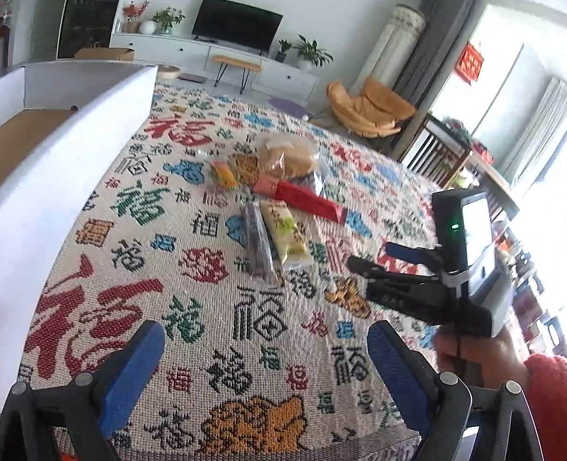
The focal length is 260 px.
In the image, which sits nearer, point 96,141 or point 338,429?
point 338,429

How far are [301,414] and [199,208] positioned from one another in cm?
23.8

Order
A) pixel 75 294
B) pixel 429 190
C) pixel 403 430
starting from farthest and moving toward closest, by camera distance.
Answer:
pixel 429 190
pixel 403 430
pixel 75 294

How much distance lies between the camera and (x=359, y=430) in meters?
0.177

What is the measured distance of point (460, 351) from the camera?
0.154 meters

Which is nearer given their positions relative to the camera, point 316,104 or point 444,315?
point 444,315

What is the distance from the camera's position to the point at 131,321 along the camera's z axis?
0.570 ft

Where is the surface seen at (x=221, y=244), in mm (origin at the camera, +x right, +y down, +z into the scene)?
(-64, 15, 269)

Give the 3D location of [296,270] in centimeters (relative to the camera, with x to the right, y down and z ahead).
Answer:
(1.4, 4.3, 28.5)

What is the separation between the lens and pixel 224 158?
15.30 inches

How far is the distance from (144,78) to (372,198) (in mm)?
454

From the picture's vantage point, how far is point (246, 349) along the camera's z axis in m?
0.201

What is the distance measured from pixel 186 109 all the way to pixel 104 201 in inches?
12.80

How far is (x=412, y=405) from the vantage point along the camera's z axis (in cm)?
6.5

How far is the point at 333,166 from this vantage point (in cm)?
53.1

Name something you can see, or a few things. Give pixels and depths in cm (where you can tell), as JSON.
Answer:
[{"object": "red pack", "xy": [304, 199], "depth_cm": 35.2}, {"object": "dark bar", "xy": [259, 242], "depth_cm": 26.9}, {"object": "orange-yellow pack", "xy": [224, 174], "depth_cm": 32.9}, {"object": "white box", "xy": [26, 195]}, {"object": "orange chair", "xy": [372, 105], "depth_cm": 217.6}, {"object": "TV", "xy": [237, 26], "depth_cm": 214.2}]

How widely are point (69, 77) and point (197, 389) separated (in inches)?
20.52

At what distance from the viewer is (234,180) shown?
0.326m
